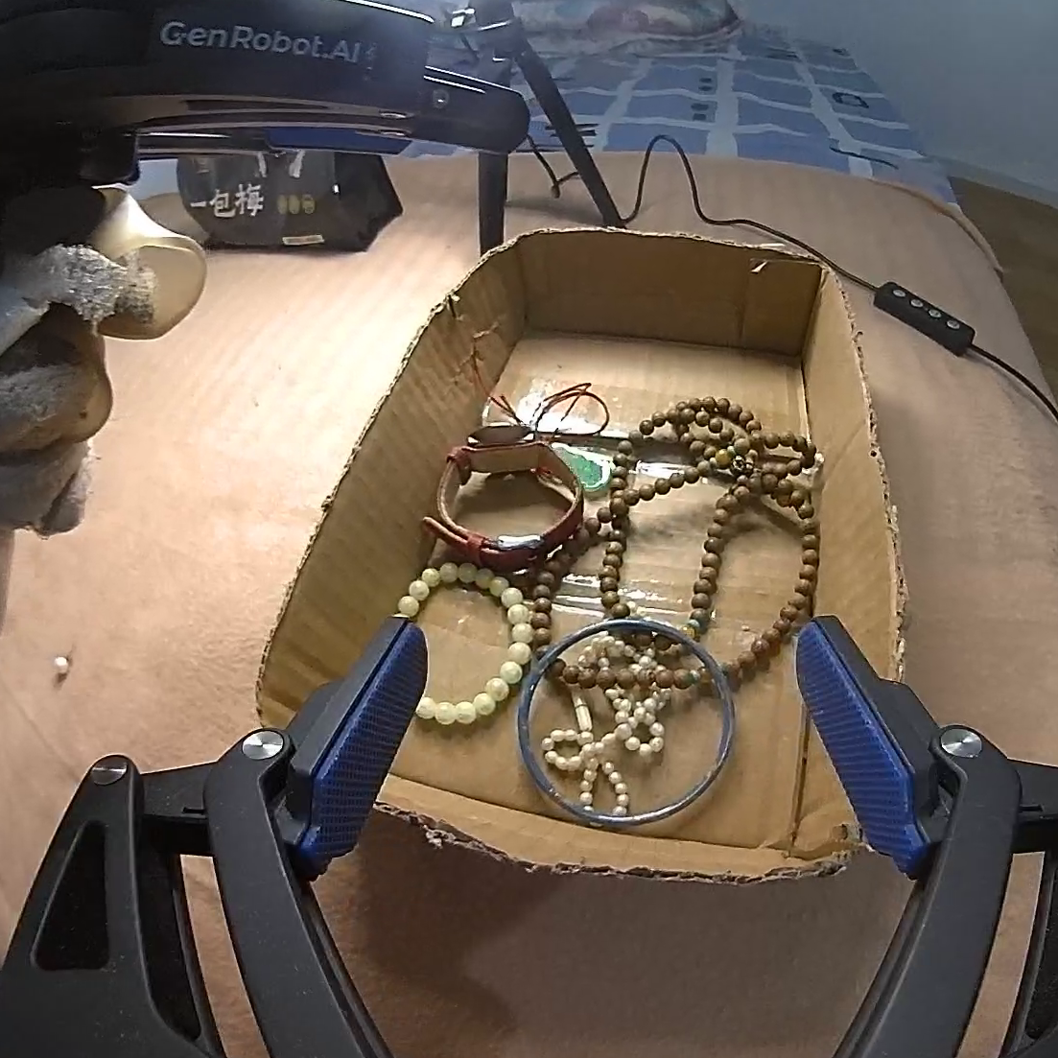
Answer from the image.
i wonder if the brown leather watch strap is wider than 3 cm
Yes
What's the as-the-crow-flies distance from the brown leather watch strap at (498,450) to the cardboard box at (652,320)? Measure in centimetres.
About 11.9 cm
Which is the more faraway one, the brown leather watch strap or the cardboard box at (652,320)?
The cardboard box
